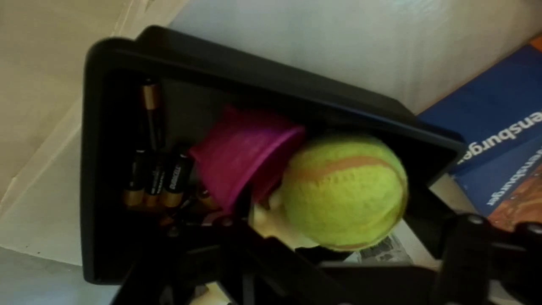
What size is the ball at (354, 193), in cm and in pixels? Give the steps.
Physical span ≈ 6.1 cm
Edge pixels: (280, 193), (407, 193)
Span in the image = 407 - 280 = 127 px
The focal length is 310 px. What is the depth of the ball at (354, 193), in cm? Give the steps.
Depth = focal length * physical span / span in the image = 310 * 6.1 / 127 = 14.9 cm
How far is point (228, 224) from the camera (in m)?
0.116
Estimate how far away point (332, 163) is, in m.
0.141
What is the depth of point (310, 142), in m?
0.154
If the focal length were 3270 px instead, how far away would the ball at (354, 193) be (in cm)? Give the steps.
Depth = focal length * physical span / span in the image = 3270 * 6.1 / 127 = 157.1 cm
